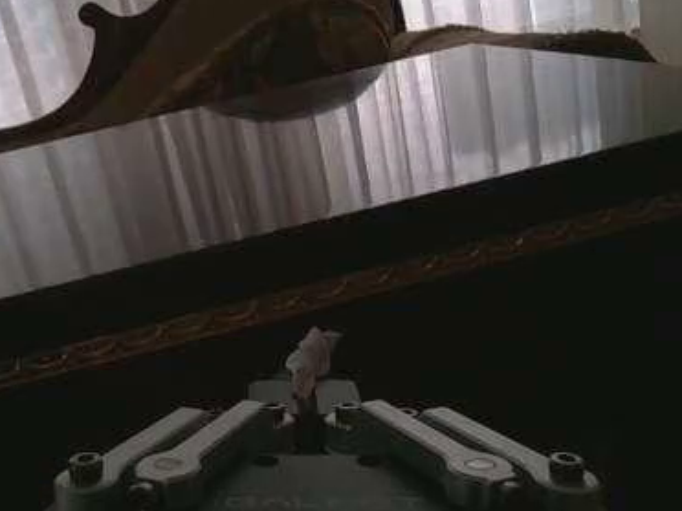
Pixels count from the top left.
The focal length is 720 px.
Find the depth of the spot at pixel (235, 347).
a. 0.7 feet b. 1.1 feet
b
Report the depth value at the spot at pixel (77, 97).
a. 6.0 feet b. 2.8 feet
a
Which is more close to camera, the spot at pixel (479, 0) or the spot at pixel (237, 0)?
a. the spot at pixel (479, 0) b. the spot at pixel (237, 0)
b
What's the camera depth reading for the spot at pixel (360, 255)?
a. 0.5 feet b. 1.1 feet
b
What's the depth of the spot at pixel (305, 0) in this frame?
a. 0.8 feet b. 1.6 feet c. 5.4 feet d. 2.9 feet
c
